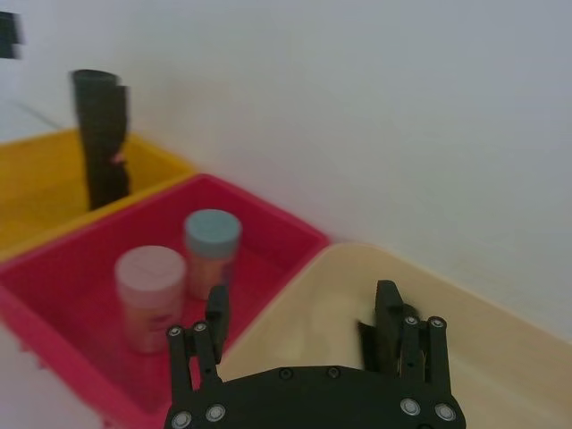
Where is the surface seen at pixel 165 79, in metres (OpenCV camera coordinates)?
(-0.127, -0.148, 0.380)

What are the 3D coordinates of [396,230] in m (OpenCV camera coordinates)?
(0.096, 0.013, 0.295)

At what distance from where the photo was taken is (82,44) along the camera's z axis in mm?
434

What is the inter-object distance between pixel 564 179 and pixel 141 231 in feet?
1.121

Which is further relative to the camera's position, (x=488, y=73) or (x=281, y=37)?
(x=281, y=37)

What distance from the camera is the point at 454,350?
29.3 centimetres

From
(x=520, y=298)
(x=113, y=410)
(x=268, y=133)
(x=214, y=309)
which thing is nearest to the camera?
(x=214, y=309)

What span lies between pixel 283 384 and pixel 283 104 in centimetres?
25.2

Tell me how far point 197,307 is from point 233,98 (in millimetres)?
199

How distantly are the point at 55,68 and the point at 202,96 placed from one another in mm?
281

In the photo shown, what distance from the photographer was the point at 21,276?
10.50 inches

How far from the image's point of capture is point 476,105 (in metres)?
0.227

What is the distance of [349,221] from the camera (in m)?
0.318

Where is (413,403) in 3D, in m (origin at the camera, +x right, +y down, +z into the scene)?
(0.038, 0.054, 0.100)

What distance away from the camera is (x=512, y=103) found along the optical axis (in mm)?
216

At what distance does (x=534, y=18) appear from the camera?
195mm

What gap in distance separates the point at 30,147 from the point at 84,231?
164 mm

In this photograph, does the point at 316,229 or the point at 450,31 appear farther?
the point at 316,229

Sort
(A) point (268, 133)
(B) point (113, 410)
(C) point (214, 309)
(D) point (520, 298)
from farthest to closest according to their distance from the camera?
(A) point (268, 133), (D) point (520, 298), (B) point (113, 410), (C) point (214, 309)

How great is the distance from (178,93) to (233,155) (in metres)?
0.093

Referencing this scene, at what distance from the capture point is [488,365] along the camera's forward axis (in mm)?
282

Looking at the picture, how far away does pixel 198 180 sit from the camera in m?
0.385

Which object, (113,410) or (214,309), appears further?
(113,410)
